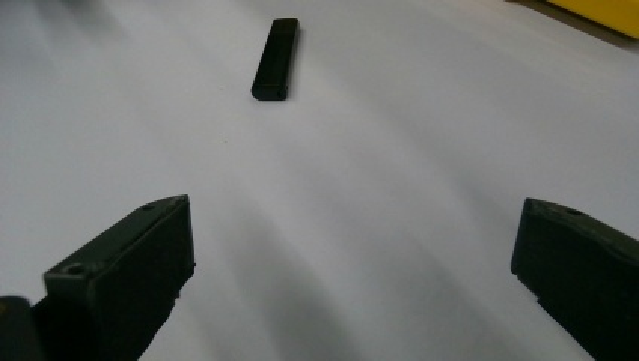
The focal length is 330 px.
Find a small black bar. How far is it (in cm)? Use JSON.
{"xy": [269, 89], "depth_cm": 16.6}
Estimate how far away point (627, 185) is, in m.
0.130
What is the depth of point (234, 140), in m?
0.162
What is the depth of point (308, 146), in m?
0.156
